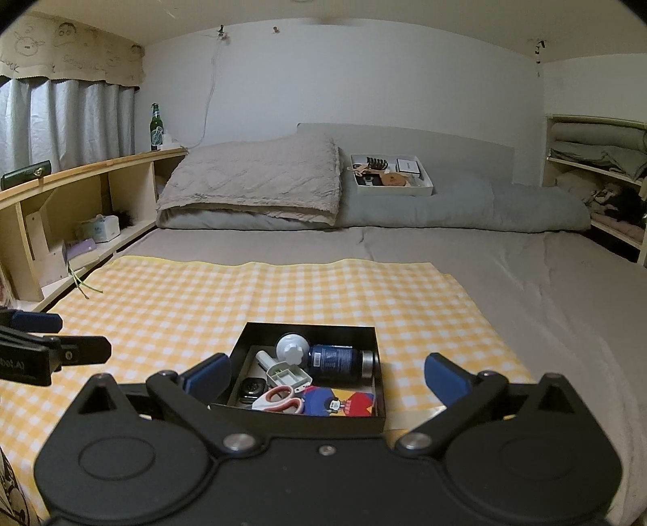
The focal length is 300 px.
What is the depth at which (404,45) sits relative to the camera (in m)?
1.113

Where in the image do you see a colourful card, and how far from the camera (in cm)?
[339, 402], 36.2 cm

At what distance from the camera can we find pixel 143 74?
42.84 inches

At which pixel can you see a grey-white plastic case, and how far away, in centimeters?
(289, 375), 43.1 centimeters

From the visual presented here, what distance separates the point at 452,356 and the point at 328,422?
0.281 metres

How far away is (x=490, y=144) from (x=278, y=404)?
1610 mm

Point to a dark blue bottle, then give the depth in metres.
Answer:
(337, 361), 0.412 metres

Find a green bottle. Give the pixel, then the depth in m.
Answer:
(155,127), 1.190 m

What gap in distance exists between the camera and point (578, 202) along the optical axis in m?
1.095

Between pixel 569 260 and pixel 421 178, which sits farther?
pixel 421 178

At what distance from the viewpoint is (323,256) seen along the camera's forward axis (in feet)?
2.941

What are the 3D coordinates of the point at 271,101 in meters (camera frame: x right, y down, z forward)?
(-0.283, -0.857, 1.239)

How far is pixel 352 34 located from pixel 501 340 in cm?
144.4

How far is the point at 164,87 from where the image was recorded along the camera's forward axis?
1.143m

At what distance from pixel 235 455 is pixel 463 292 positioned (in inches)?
29.07

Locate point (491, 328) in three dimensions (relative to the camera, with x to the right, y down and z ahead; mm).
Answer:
(333, 99, 558)

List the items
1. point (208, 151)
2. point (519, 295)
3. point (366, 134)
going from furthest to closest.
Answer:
point (366, 134) → point (208, 151) → point (519, 295)

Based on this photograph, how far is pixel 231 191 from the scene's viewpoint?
1042mm

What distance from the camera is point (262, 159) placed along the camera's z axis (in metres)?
1.078

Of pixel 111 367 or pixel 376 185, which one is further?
pixel 376 185

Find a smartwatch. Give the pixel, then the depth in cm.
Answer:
(251, 387), 40.5 cm

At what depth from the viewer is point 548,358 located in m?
0.449
